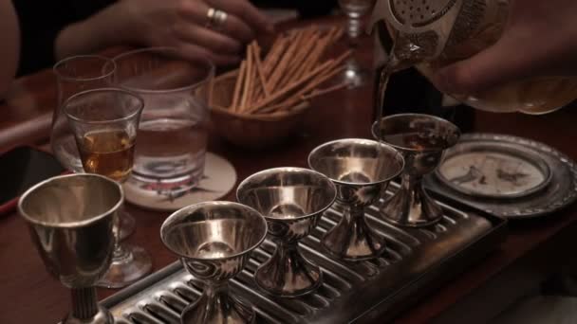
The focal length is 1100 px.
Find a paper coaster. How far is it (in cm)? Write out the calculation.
Pixel: (197, 194)
Opposite edges: (127, 201), (235, 174)
Size in pixels = sqrt((235 - 127)^2 + (201 - 174)^2) = 111 px
True size: about 9.7 cm
Depth = focal length * true size / size in pixels = 1100 * 9.7 / 111 = 96.1 cm
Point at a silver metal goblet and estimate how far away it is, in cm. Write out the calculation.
Pixel: (288, 224)
Opposite edges: (287, 168), (289, 296)
Size in pixels = sqrt((289 - 287)^2 + (296 - 168)^2) = 128 px
True size: about 9.5 cm
Depth = focal length * true size / size in pixels = 1100 * 9.5 / 128 = 81.6 cm
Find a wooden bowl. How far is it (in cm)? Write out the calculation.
Pixel: (251, 122)
Opposite edges: (210, 104), (293, 134)
Size in pixels = sqrt((293 - 210)^2 + (134 - 104)^2) = 88 px
True size: about 8.0 cm
Depth = focal length * true size / size in pixels = 1100 * 8.0 / 88 = 100.0 cm
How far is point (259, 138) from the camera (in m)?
0.994
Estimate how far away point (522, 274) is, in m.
0.904
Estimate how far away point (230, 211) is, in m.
0.779
